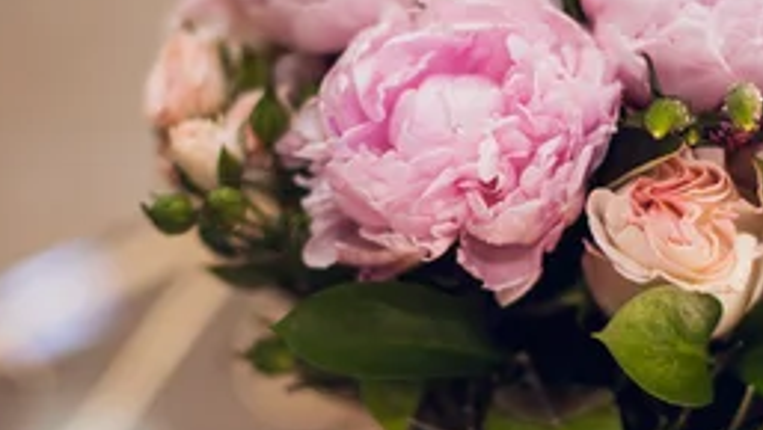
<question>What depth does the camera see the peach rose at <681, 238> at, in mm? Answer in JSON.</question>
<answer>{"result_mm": 658}</answer>
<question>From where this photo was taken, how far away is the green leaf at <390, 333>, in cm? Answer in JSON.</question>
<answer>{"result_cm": 71.3}</answer>
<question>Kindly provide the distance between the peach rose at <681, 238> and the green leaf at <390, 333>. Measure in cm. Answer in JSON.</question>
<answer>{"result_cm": 10.4}</answer>
